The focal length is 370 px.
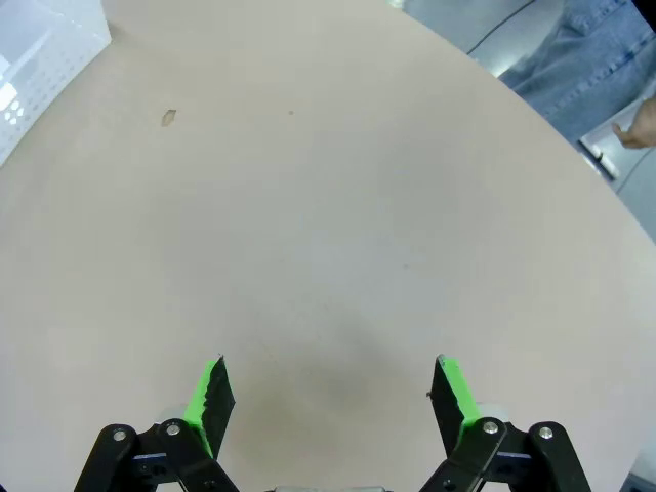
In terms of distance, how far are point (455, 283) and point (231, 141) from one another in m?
0.199

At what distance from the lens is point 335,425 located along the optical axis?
24.1 centimetres

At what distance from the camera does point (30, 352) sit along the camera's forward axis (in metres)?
0.213

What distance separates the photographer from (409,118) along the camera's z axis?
288mm

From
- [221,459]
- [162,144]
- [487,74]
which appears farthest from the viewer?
[487,74]

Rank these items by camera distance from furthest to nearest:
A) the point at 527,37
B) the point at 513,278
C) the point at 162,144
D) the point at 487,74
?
the point at 527,37
the point at 487,74
the point at 513,278
the point at 162,144

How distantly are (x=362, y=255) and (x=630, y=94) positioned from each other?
0.655 metres

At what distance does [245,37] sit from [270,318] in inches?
9.42

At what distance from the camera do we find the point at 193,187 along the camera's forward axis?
253 millimetres

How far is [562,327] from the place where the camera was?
0.280 m

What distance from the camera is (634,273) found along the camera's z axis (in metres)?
0.306

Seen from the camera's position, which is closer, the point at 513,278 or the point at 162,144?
the point at 162,144

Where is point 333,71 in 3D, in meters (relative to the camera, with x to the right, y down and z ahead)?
(0.003, -0.159, 0.286)

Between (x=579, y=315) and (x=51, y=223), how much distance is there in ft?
1.490

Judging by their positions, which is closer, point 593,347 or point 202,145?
point 202,145

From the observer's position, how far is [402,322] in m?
0.259

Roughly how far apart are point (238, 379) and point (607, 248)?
1.180 ft

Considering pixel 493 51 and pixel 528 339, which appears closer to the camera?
pixel 528 339

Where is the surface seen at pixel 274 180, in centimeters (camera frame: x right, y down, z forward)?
(-4.1, -5.7, 26.3)

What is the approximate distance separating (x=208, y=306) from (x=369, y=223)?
0.127 m

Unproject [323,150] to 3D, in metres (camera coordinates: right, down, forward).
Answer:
(-0.005, -0.083, 0.272)

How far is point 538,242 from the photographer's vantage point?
0.289 meters

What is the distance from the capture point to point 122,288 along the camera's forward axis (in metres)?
0.234
